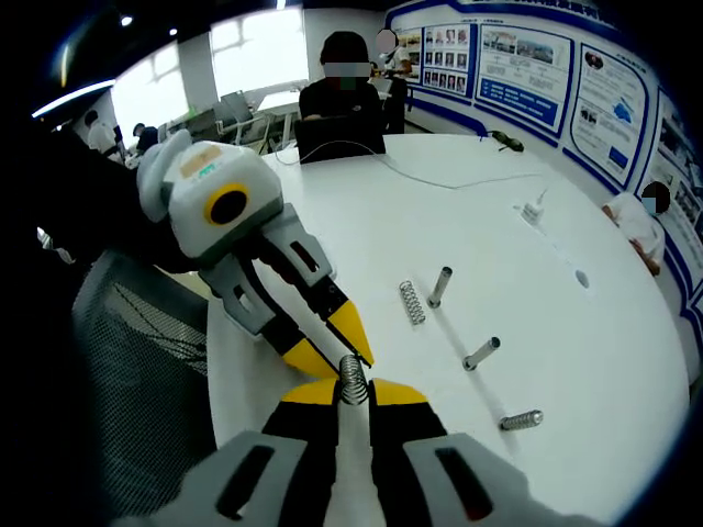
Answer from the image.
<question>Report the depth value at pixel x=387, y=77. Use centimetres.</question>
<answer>175.4 cm</answer>
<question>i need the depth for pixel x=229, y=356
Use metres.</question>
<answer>0.221 m</answer>
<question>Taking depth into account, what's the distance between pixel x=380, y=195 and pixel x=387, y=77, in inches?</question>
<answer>91.4 in</answer>
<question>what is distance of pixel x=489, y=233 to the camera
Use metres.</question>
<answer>0.344 m</answer>
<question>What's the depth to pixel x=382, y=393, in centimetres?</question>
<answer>8.5 cm</answer>
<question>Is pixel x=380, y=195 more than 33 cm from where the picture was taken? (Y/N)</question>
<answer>Y</answer>
